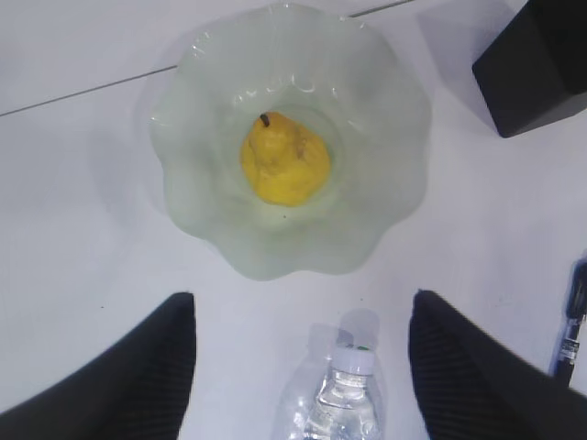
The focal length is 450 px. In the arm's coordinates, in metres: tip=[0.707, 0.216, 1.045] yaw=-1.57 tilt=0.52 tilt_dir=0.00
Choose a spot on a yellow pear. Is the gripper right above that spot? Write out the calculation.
Yellow pear: at (284, 156)
Where the gripper would land: (296, 290)
Gap right in the image ≈ -0.010 m
Gap up in the image ≈ 0.098 m
Image right, in the arm's axes = (cos(yaw), sin(yaw)) = (cos(-1.57), sin(-1.57)) = (0.001, -1.000)
Image up, in the arm's axes = (-sin(yaw), cos(yaw)) = (1.000, 0.001)
Move = gap right * image right + gap up * image up = -0.010 * (0.001, -1.000) + 0.098 * (1.000, 0.001) = (0.098, 0.010) m
New position = tip + move = (0.707, 0.216) + (0.098, 0.010) = (0.805, 0.226) m
Length of the move = sqrt(0.098^2 + 0.010^2) = 0.099 m
Lined up (within 0.02 m)? 0.099 >= 0.02, so no
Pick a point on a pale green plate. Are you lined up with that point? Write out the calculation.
Pale green plate: at (310, 64)
Where the gripper would land: (296, 290)
Gap right in the image ≈ 0.009 m
Gap up in the image ≈ 0.192 m
Image right, in the arm's axes = (cos(yaw), sin(yaw)) = (cos(-1.57), sin(-1.57)) = (0.001, -1.000)
Image up, in the arm's axes = (-sin(yaw), cos(yaw)) = (1.000, 0.001)
Move = gap right * image right + gap up * image up = 0.009 * (0.001, -1.000) + 0.192 * (1.000, 0.001) = (0.192, -0.009) m
New position = tip + move = (0.707, 0.216) + (0.192, -0.009) = (0.899, 0.207) m
Length of the move = sqrt(0.192^2 + (-0.009)^2) = 0.192 m
Lined up (within 0.02 m)? 0.192 >= 0.02, so no
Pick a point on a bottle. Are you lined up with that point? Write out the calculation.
Bottle: at (343, 414)
Where the gripper would land: (296, 290)
Gap right in the image ≈ 0.039 m
Gap up in the image ≈ -0.098 m
Image right, in the arm's axes = (cos(yaw), sin(yaw)) = (cos(-1.57), sin(-1.57)) = (0.001, -1.000)
Image up, in the arm's axes = (-sin(yaw), cos(yaw)) = (1.000, 0.001)
Move = gap right * image right + gap up * image up = 0.039 * (0.001, -1.000) + (-0.098) * (1.000, 0.001) = (-0.098, -0.039) m
New position = tip + move = (0.707, 0.216) + (-0.098, -0.039) = (0.609, 0.177) m
Length of the move = sqrt((-0.098)^2 + (-0.039)^2) = 0.105 m
Lined up (within 0.02 m)? 0.105 >= 0.02, so no
